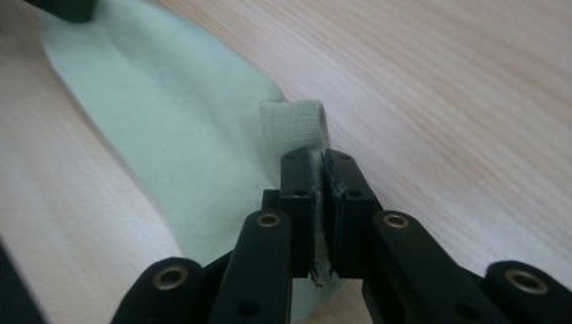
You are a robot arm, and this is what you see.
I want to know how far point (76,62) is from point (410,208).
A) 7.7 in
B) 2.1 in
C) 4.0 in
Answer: A
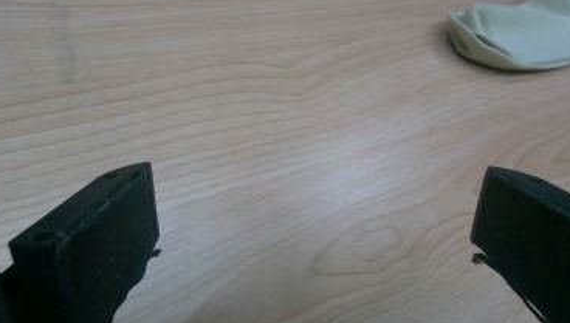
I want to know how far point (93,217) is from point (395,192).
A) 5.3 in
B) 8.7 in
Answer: A
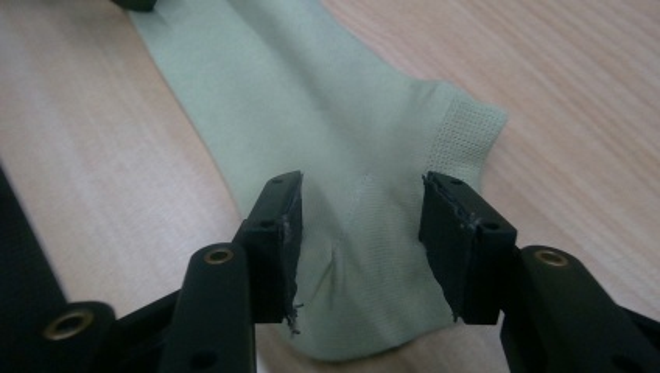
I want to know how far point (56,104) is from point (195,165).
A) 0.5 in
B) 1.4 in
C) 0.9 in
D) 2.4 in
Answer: D
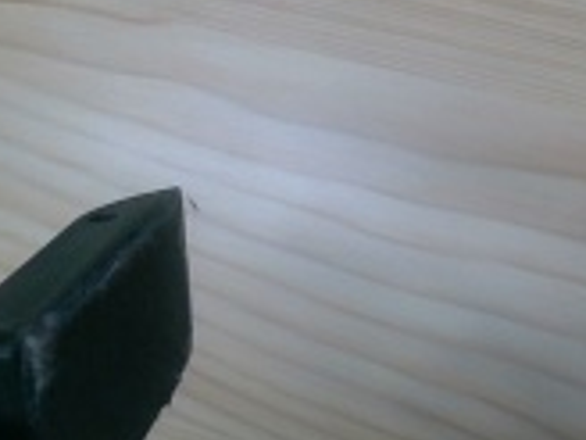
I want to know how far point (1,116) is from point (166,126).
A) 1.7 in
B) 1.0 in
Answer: A
